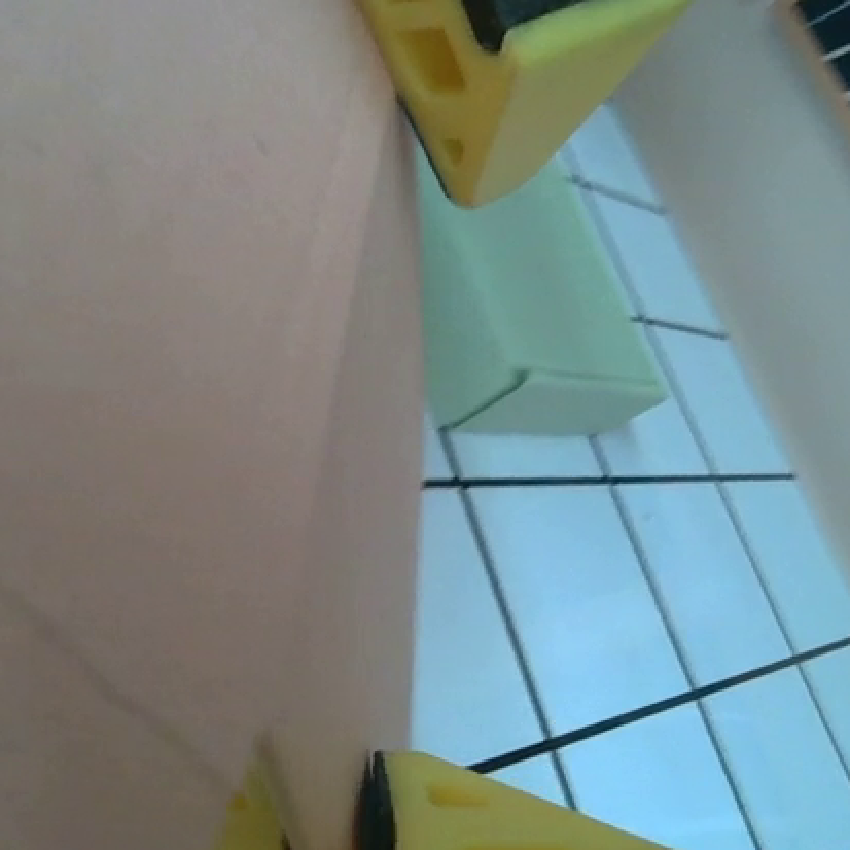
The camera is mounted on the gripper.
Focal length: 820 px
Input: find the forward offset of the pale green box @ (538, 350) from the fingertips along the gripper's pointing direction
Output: approx. 23 cm
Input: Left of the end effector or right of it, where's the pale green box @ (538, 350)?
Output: right
